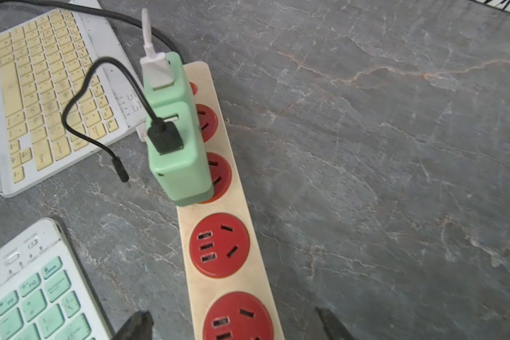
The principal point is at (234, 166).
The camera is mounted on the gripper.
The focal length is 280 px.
Question: Tell me the x, y, z offset in meters from the gripper's fingertips to the black USB plug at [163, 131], along camera axes x right, y up, z backward.
Answer: (-0.033, 0.066, -0.037)

